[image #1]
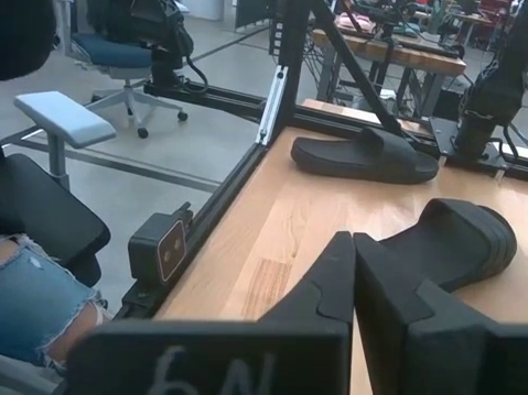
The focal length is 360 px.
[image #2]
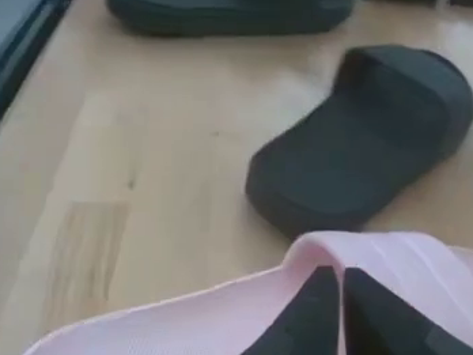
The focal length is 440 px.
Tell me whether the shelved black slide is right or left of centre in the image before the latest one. Right.
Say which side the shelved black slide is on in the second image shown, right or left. Right.
